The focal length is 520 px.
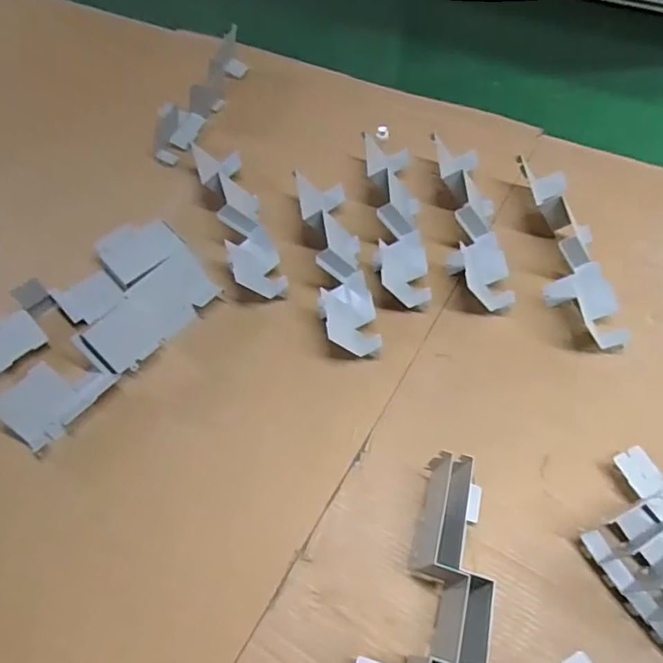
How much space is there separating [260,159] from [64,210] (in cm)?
96.8

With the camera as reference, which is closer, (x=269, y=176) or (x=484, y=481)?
(x=484, y=481)

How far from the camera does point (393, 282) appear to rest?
29.37 inches

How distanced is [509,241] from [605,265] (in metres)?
0.144

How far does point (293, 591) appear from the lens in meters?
0.568

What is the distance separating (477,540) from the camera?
1.924 feet

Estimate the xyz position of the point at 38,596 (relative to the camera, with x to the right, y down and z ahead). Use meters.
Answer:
(-0.383, 0.346, 0.683)

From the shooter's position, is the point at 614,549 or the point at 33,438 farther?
the point at 33,438

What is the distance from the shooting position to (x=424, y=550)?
554 millimetres

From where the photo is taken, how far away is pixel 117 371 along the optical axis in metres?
0.695

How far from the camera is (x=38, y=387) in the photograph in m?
0.638

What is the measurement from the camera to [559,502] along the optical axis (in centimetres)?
59.7

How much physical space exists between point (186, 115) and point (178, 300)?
41.7cm

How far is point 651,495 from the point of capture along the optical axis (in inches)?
21.95

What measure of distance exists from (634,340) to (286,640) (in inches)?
22.32

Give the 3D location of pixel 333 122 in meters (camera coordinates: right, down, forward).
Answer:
(0.005, -0.399, 0.999)

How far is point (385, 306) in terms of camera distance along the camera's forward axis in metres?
0.735

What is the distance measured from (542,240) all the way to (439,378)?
30.9cm

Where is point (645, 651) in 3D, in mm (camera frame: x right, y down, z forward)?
(311, 317, 517)

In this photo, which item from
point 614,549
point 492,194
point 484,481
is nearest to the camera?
point 614,549

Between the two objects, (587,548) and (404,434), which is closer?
(587,548)

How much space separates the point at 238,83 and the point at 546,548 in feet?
3.228

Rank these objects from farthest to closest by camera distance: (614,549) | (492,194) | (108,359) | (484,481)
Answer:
(492,194) > (108,359) > (484,481) > (614,549)
